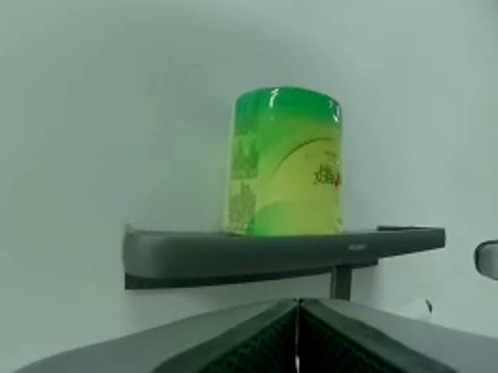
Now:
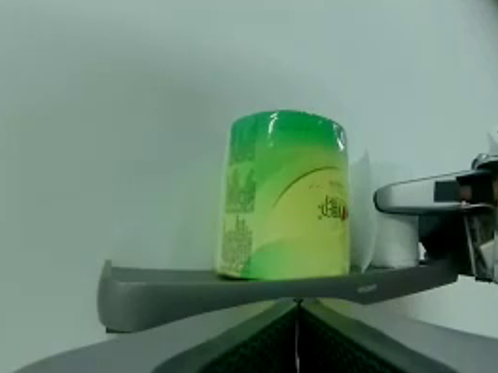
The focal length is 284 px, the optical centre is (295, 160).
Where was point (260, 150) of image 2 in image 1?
[262, 123]
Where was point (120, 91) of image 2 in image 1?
[132, 69]
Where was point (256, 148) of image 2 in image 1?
[258, 121]
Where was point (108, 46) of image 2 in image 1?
[119, 27]
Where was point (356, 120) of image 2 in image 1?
[355, 94]
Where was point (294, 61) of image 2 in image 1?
[295, 38]
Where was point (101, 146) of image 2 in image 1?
[117, 121]
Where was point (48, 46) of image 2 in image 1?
[62, 29]
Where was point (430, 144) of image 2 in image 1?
[427, 119]
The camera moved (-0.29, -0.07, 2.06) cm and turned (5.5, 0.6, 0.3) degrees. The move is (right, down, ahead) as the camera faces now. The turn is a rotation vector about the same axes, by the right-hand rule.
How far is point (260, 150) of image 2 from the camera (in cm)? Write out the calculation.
In image 1: (262, 123)
Lens distortion: small
Without the rotation = (262, 123) rotated by (-5.5, -0.6, -0.3) degrees = (259, 151)
Disparity in x = 259 - 260 = -1 px, too small to triangulate
Depth by eye ≈ 17.4 cm
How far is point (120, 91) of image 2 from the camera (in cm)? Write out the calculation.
In image 1: (132, 69)
Lens distortion: too large to triangulate
Depth by eye ≈ 19.7 cm
